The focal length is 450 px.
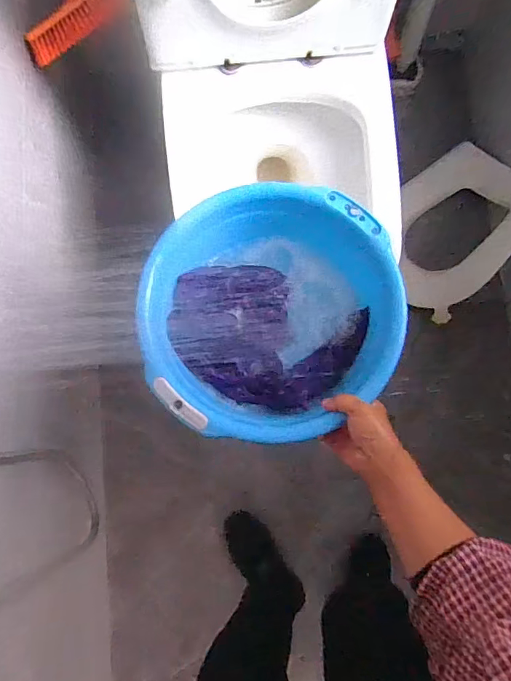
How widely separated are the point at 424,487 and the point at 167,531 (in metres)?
0.778

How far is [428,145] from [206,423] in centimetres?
97.8

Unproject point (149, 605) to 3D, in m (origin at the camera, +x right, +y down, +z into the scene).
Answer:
(-0.238, 0.597, 1.019)

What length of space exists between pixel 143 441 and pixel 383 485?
0.754m

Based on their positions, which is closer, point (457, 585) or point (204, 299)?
point (457, 585)

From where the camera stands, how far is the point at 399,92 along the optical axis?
1136 millimetres

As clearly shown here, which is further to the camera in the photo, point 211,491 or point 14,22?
point 211,491

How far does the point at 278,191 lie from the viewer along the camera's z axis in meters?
0.585

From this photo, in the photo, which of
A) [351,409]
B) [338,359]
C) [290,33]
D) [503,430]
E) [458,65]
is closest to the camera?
[351,409]

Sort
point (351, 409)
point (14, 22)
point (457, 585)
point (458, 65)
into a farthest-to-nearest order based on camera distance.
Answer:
point (458, 65) > point (14, 22) > point (351, 409) > point (457, 585)

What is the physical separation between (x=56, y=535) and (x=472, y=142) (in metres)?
1.201

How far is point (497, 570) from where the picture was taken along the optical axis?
0.349 m

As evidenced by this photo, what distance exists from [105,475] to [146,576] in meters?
0.248

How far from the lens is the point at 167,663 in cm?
97.6

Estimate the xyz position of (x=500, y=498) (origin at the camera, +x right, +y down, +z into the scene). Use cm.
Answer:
(59.6, 38.3, 110.1)

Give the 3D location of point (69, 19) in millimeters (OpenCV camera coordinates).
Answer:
(-342, -590, 832)

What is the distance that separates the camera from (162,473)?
3.569 ft

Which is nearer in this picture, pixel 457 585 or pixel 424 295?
pixel 457 585

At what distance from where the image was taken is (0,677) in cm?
63.9

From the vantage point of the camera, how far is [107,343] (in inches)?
43.43

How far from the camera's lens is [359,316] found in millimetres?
634

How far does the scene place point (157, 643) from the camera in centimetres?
99.2

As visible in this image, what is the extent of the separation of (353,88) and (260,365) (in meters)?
0.527
